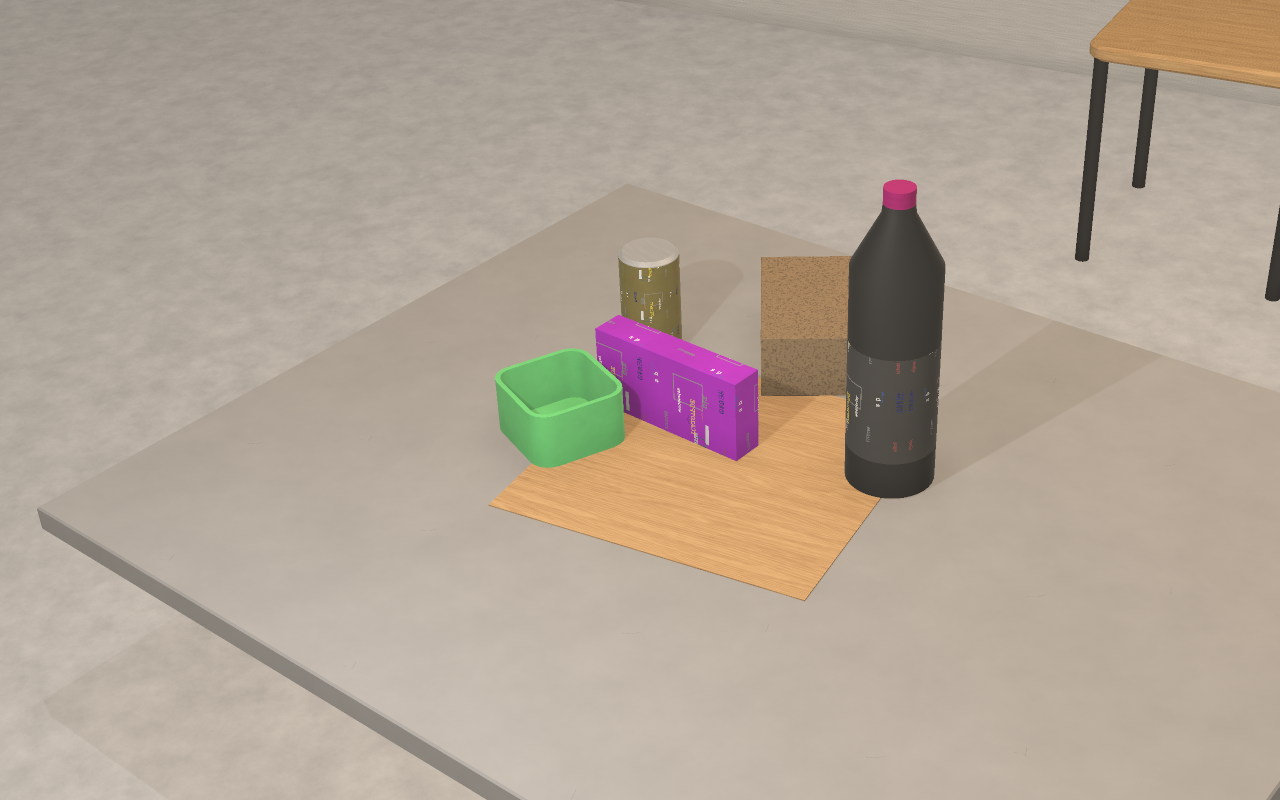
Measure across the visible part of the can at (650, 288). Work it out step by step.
Real span ≈ 6.4 cm
Opposite edges: (620, 290), (679, 288)
Span in the image = √((679 − 620)² + (290 − 288)²) = 59 px
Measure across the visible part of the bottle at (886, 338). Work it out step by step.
Real span ≈ 8.6 cm
Opposite edges: (847, 337), (941, 340)
Span in the image = √((941 − 847)² + (340 − 337)²) = 94 px
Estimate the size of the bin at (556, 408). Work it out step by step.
Real span ≈ 13.1 cm
Opposite edges: (500, 427), (621, 388)
Span in the image = √((621 − 500)² + (427 − 388)²) = 127 px
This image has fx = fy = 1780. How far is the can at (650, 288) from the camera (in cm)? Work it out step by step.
Distance from the camera = focal length × real span / span in the image = 1780 × 6.4 / 59 = 193.1 cm
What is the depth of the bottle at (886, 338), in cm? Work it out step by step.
Distance from the camera = focal length × real span / span in the image = 1780 × 8.6 / 94 = 162.9 cm
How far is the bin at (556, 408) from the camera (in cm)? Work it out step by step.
Distance from the camera = focal length × real span / span in the image = 1780 × 13.1 / 127 = 183.6 cm
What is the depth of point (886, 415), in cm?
167.5
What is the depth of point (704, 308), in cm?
206.1
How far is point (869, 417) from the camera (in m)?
1.68
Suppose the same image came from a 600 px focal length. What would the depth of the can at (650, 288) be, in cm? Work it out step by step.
Distance from the camera = focal length × real span / span in the image = 600 × 6.4 / 59 = 65.1 cm
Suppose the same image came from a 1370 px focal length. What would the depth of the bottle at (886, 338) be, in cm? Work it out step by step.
Distance from the camera = focal length × real span / span in the image = 1370 × 8.6 / 94 = 125.3 cm
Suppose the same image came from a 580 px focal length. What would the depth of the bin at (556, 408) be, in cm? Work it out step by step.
Distance from the camera = focal length × real span / span in the image = 580 × 13.1 / 127 = 59.8 cm
